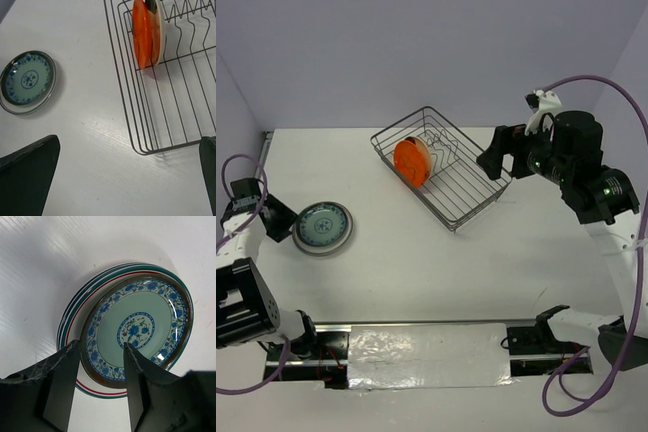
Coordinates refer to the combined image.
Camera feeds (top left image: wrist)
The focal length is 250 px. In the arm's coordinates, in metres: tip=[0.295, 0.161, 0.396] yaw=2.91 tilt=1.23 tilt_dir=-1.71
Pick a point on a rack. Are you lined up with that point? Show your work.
Rack: at (213, 131)
Going straight down, the gripper lands at: (184, 180)
Error right in the picture ≈ 0.064 m
Error up in the picture ≈ 0.095 m
Picture right, in the arm's axes = (cos(yaw), sin(yaw)) = (cos(2.91), sin(2.91)) = (-0.973, 0.230)
Picture up, in the arm's axes = (-sin(yaw), cos(yaw)) = (-0.230, -0.973)
Move = error right * picture right + error up * picture up = 0.064 * (-0.973, 0.230) + 0.095 * (-0.230, -0.973) = (-0.084, -0.078) m
New position = tip + move = (0.295, 0.161) + (-0.084, -0.078) = (0.211, 0.083) m
Distance to move = sqrt((-0.084)^2 + (-0.078)^2) = 0.115 m
Lined up (within 0.02 m)? 0.115 >= 0.02, so no
